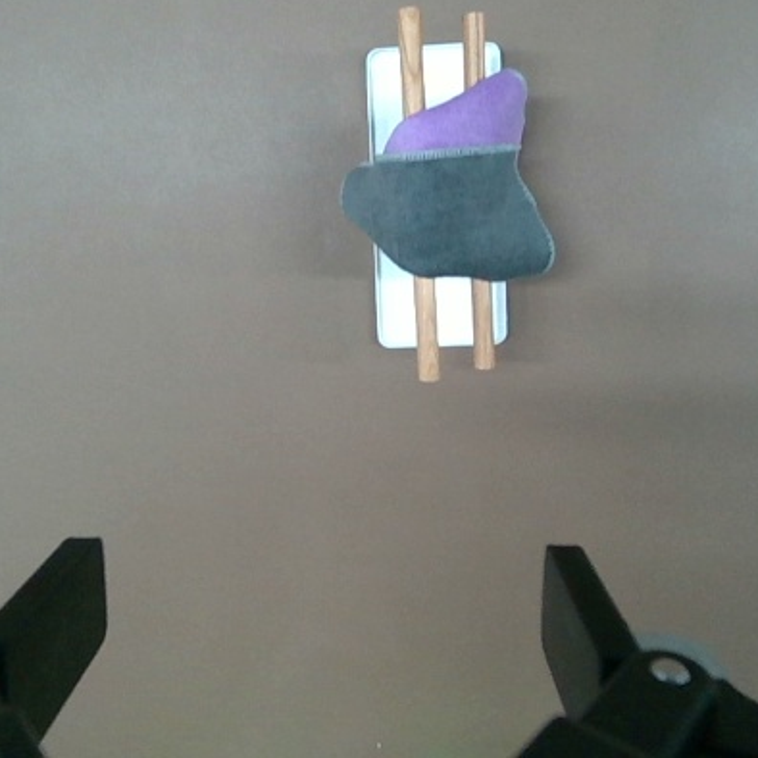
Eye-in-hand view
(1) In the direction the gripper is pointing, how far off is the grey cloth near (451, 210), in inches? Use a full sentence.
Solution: Counting only the direction the gripper points, the grey cloth near (451, 210) is ahead of the jaw tips by 12.7 in.
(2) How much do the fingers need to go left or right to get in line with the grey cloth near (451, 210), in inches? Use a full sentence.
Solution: For the fingers to line up with the grey cloth near (451, 210), the hand should shift 2.3 in to the right.
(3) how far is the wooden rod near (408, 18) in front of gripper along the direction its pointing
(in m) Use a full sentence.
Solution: To be level with the wooden rod near (408, 18), the gripper must still advance 0.324 m.
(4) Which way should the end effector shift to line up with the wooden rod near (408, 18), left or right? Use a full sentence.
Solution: The side of the gripper that the wooden rod near (408, 18) is on is the right.
